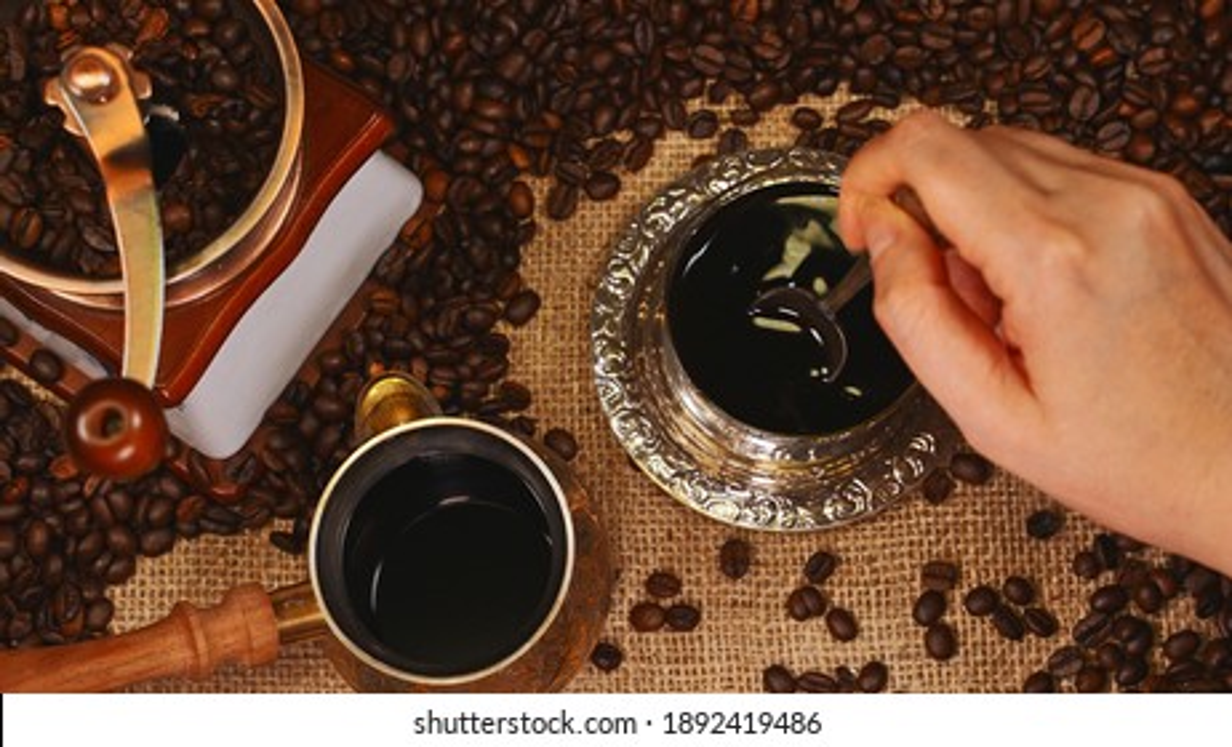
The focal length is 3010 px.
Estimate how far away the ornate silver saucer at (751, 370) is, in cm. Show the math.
Endpoints: (690, 170), (835, 527)
Physical size ≈ 12.4 cm
Apparent size = √((835 − 690)² + (527 − 170)²) = 385 px
Depth = focal length × physical size / apparent size = 3010 × 12.4 / 385 = 96.9 cm
